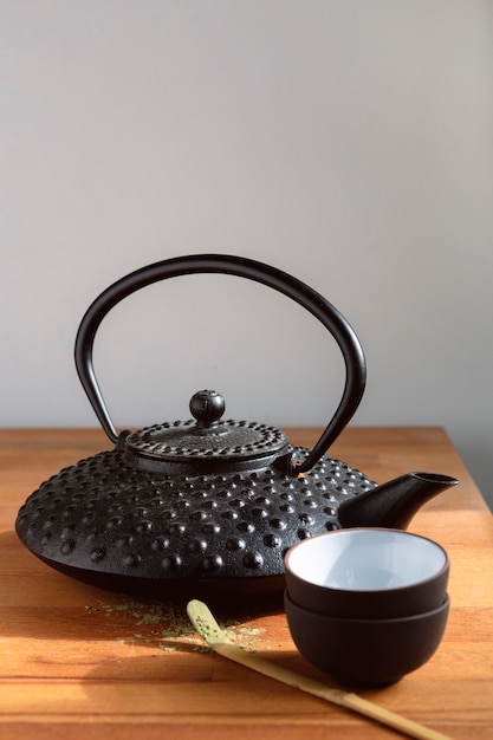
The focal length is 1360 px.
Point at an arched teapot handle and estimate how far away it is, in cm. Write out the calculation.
Location: (240, 271)
Edge pixels: (89, 309), (363, 356)
Size in the image = sqrt((363 - 89)^2 + (356 - 309)^2) = 278 px
Physical size ≈ 13.9 cm
Depth = focal length * physical size / size in the image = 1360 * 13.9 / 278 = 68.0 cm
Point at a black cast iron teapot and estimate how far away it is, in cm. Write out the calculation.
Location: (207, 478)
Edge pixels: (19, 534), (452, 478)
Size in the image = sqrt((452 - 19)^2 + (534 - 478)^2) = 437 px
Physical size ≈ 20.5 cm
Depth = focal length * physical size / size in the image = 1360 * 20.5 / 437 = 63.8 cm
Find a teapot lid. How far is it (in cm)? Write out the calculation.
Location: (205, 441)
Edge pixels: (124, 445), (286, 439)
Size in the image = sqrt((286 - 124)^2 + (445 - 439)^2) = 162 px
Physical size ≈ 8.0 cm
Depth = focal length * physical size / size in the image = 1360 * 8.0 / 162 = 67.2 cm
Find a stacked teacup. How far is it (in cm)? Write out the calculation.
Location: (367, 603)
Edge pixels: (285, 602), (448, 603)
Size in the image = sqrt((448 - 285)^2 + (603 - 602)^2) = 163 px
Physical size ≈ 6.4 cm
Depth = focal length * physical size / size in the image = 1360 * 6.4 / 163 = 53.4 cm
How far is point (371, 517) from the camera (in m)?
0.627
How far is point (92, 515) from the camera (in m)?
0.637
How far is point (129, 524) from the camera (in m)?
0.624
